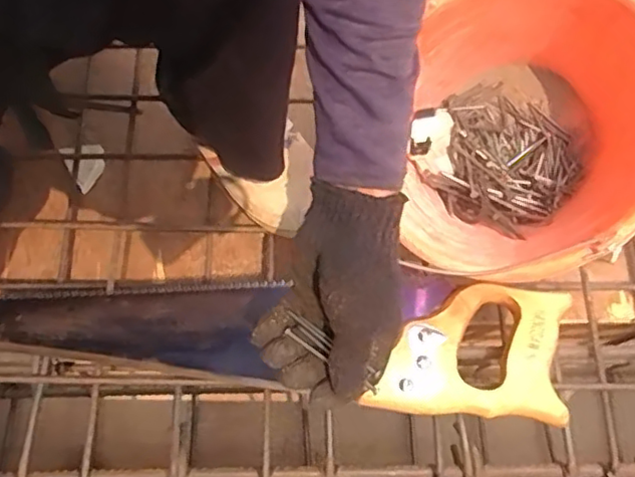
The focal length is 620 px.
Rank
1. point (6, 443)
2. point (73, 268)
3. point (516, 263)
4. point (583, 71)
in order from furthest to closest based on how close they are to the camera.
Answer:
1. point (6, 443)
2. point (73, 268)
3. point (583, 71)
4. point (516, 263)

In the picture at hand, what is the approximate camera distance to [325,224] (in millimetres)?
420

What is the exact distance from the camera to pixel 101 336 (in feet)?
1.78

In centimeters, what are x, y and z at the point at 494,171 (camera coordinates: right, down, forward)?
(17.2, -6.6, 62.2)

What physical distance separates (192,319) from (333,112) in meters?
0.24

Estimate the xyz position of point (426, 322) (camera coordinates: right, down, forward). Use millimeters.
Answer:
(95, 74, 552)

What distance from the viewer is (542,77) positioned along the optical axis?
637 mm

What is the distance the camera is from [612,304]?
68.2 cm

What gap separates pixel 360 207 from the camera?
1.330ft

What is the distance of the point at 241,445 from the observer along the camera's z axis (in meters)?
0.78

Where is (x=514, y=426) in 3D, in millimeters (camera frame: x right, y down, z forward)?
(257, 246, 834)

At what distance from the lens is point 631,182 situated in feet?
1.60

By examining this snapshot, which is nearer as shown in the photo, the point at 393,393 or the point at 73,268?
the point at 393,393

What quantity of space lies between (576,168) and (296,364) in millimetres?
356

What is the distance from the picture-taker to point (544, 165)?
2.052ft

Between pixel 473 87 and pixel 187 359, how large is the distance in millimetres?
399

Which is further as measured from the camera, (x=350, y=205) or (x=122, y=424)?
(x=122, y=424)

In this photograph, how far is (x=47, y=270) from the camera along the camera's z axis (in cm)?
66.9

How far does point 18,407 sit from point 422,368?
510mm

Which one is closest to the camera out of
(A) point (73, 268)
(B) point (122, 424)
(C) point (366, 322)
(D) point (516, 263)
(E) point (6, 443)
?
(C) point (366, 322)

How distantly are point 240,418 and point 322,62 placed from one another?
0.53m

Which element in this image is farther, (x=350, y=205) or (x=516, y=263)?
(x=516, y=263)

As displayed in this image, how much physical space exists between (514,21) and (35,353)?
0.51 metres
